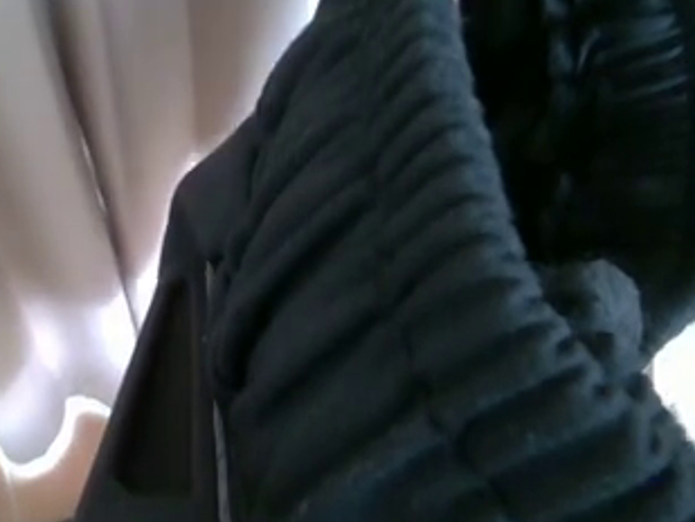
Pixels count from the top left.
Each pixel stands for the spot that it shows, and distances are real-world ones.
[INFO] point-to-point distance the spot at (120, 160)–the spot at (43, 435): 654mm
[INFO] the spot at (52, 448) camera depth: 1144mm
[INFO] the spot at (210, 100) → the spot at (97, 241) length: 216mm
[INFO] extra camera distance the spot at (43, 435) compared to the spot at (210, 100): 471mm
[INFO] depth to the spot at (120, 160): 655mm
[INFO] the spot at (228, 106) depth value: 654mm
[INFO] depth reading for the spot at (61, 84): 545mm
